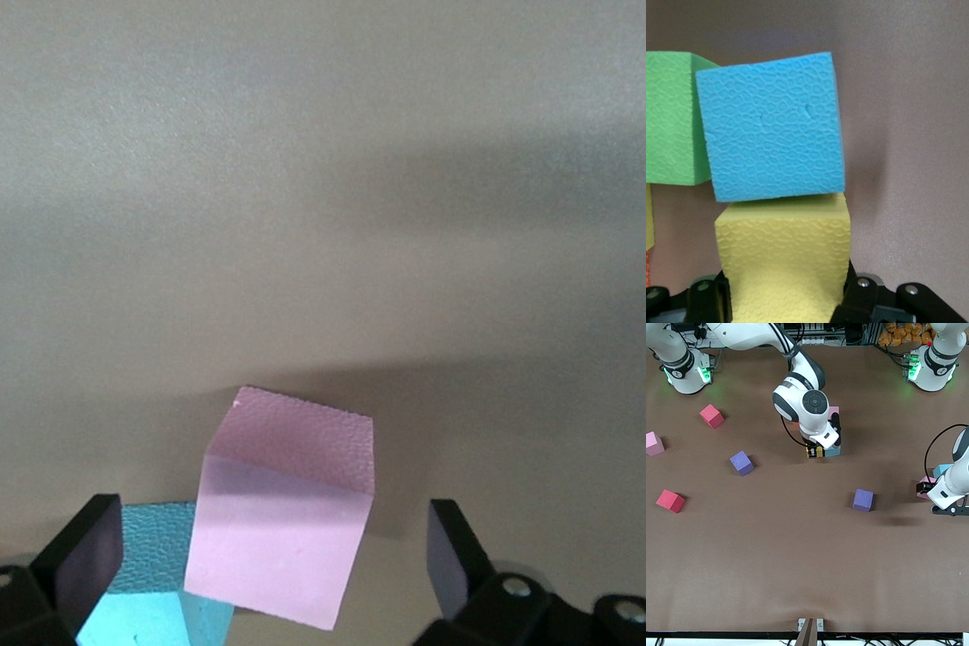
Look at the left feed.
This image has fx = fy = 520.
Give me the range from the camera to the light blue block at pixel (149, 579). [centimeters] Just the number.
20.5
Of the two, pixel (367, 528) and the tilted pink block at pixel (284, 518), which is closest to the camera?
tilted pink block at pixel (284, 518)
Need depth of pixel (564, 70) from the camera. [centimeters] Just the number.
18.9
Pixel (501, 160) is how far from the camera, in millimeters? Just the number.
199
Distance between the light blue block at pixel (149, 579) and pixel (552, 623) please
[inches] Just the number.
6.3
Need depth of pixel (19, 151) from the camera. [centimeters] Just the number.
20.7
